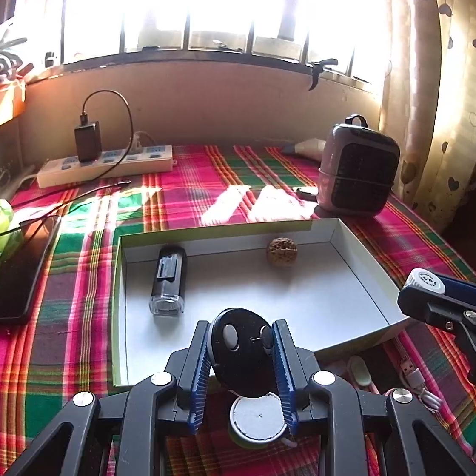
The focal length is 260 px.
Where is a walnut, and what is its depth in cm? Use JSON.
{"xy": [282, 249], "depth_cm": 25.2}
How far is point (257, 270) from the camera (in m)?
0.260
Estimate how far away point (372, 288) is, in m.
0.247
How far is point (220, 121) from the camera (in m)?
0.533
